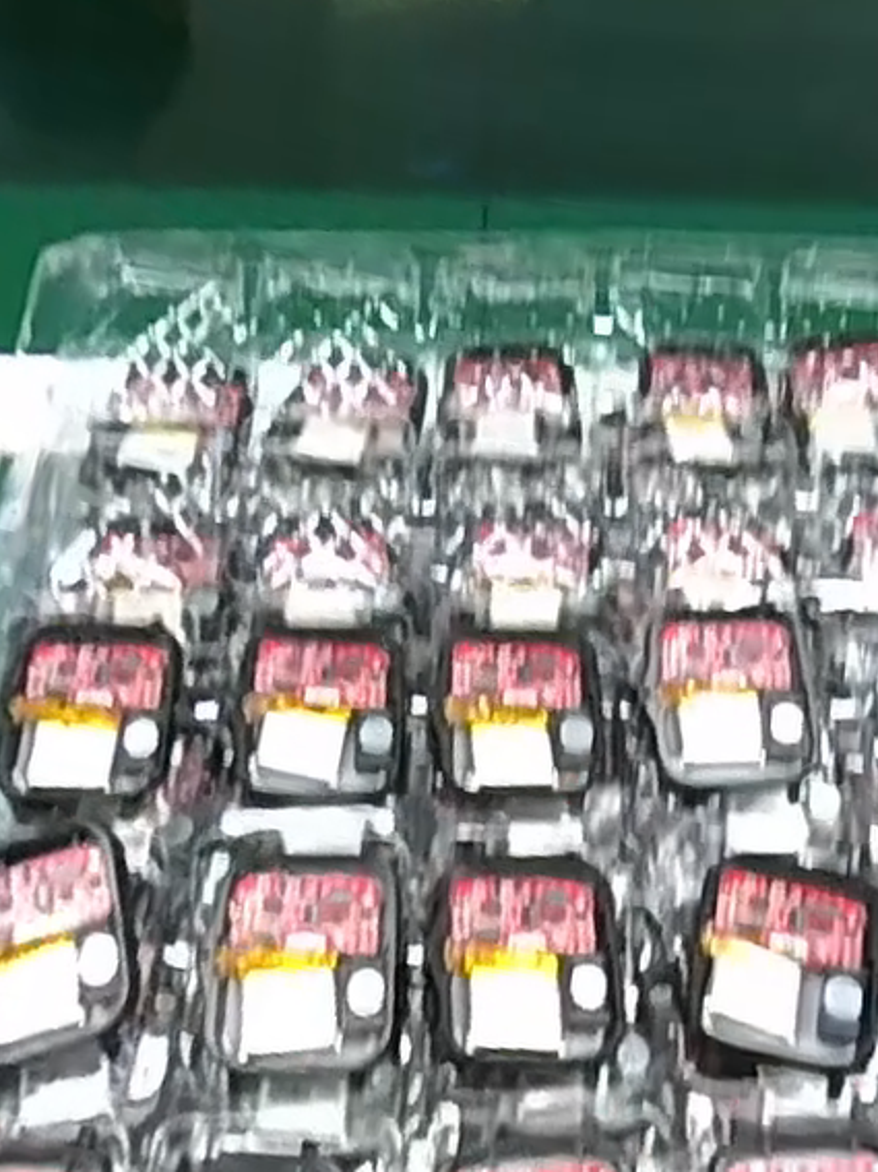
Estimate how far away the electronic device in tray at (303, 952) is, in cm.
26.4
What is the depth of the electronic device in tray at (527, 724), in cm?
30.1
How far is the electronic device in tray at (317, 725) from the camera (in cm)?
30.0
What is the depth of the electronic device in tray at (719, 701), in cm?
30.1
